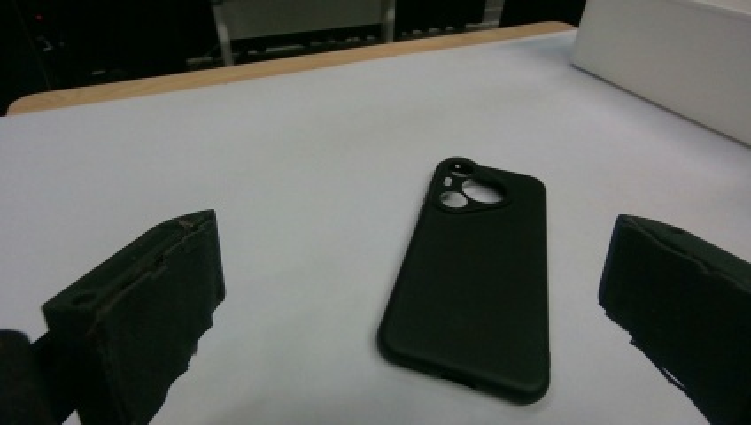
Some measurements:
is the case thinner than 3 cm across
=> No
